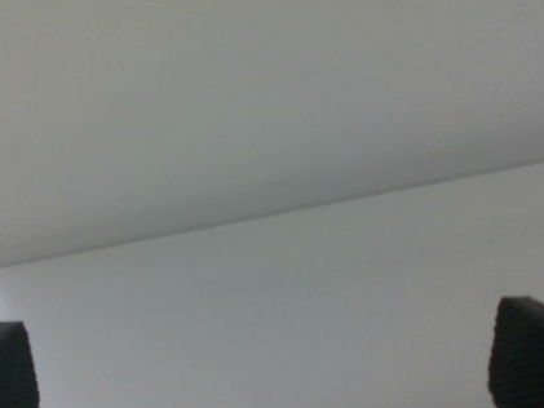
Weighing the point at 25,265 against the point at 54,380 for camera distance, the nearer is the point at 54,380.
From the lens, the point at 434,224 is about 54.0 centimeters away.
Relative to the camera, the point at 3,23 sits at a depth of 52.6 centimeters.
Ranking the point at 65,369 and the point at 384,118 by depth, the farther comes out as the point at 384,118.
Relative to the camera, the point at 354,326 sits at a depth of 42.5 centimeters.
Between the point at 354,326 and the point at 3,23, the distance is 40.9 centimeters.
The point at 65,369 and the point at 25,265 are 20.8 centimeters apart.
